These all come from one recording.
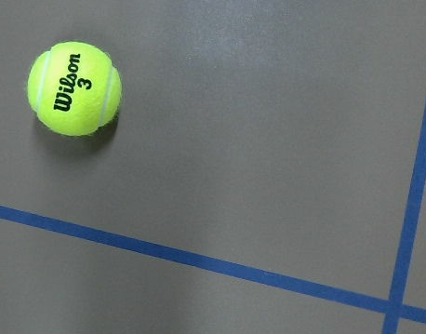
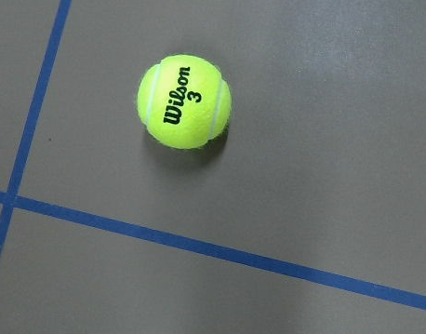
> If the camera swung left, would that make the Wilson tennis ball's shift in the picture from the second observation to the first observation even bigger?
no
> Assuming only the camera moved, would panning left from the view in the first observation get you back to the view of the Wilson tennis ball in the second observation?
yes
